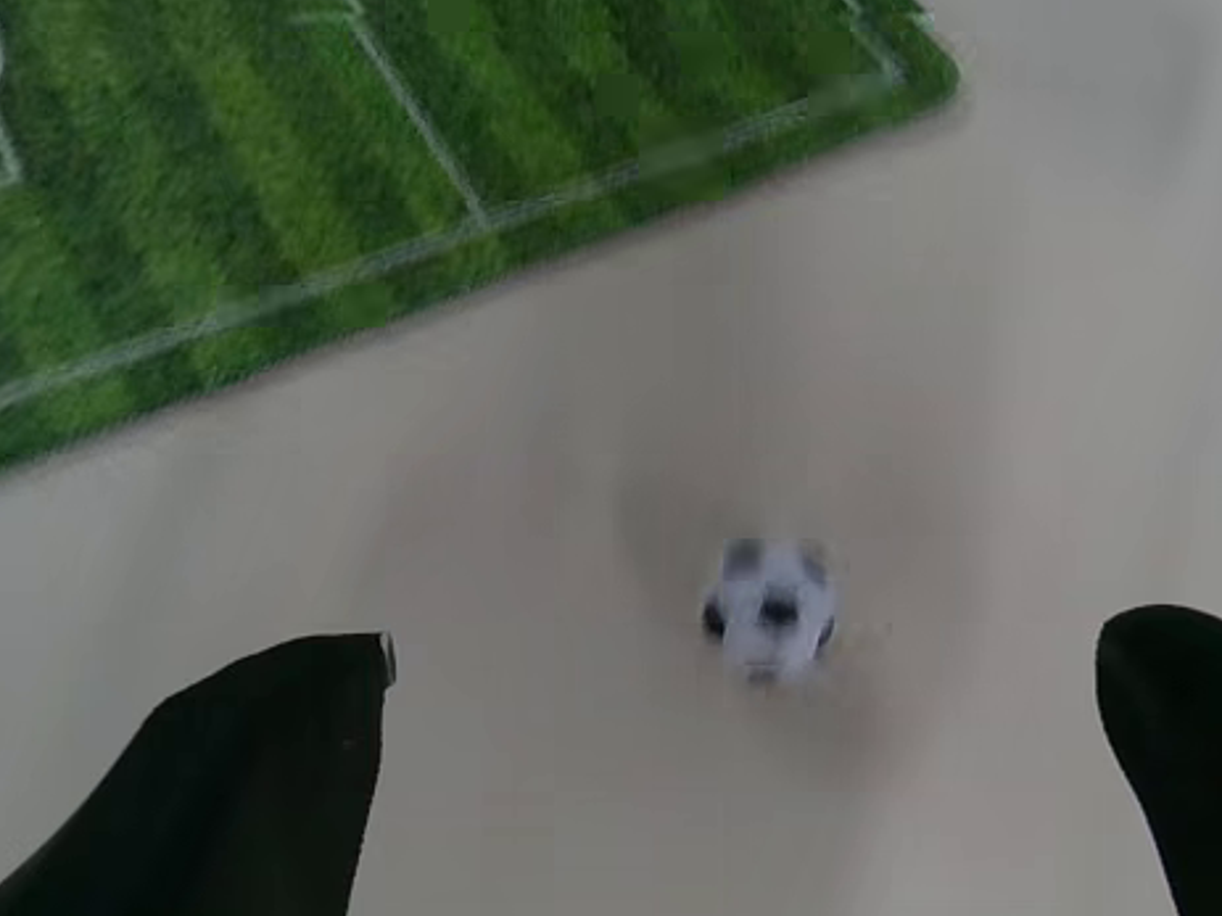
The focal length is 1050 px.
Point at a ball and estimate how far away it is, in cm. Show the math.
Pixel: (766, 613)
Opposite edges: (769, 542), (769, 682)
Size in pixels = 682 - 542 = 140 px
Actual size ~ 2.3 cm
Distance = focal length * actual size / size in pixels = 1050 * 2.3 / 140 = 17.2 cm
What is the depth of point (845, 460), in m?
0.191
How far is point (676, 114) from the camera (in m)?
0.228
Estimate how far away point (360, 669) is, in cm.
9.4
